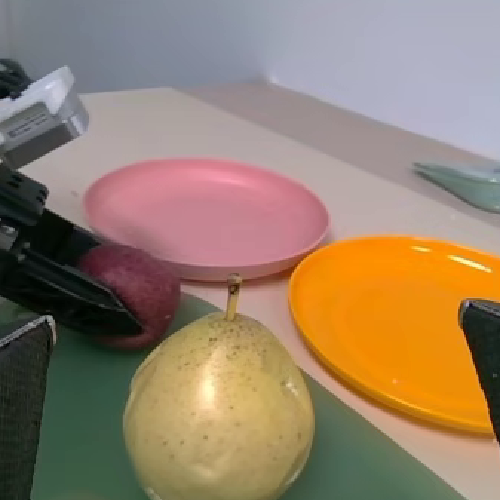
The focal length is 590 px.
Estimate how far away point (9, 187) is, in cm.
28.5
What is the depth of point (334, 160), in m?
0.646
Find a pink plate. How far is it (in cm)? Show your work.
Pixel: (215, 218)
Edges: (88, 220), (328, 220)
Size in pixels = 328 - 88 = 240 px
Actual size ≈ 18.7 cm
Distance = focal length · actual size / size in pixels = 590 · 18.7 / 240 = 46.0 cm
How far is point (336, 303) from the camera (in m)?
0.390
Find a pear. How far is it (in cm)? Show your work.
Pixel: (218, 408)
Edges: (133, 468), (293, 362)
Size in pixels = √((293 - 133)² + (468 - 362)²) = 192 px
Actual size ≈ 7.1 cm
Distance = focal length · actual size / size in pixels = 590 · 7.1 / 192 = 21.8 cm
